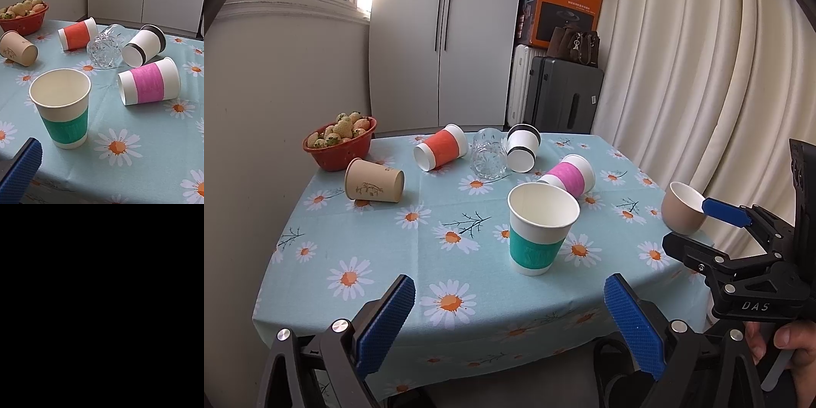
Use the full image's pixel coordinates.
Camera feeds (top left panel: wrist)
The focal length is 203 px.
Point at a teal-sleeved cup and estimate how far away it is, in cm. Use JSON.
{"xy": [63, 107], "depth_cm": 20.9}
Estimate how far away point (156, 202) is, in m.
0.210
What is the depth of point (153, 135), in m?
0.295
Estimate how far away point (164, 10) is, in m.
1.625
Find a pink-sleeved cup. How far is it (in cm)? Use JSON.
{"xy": [148, 85], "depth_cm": 31.4}
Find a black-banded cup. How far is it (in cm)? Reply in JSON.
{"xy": [144, 45], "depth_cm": 42.2}
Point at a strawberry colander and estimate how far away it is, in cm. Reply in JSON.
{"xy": [22, 21], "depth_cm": 51.5}
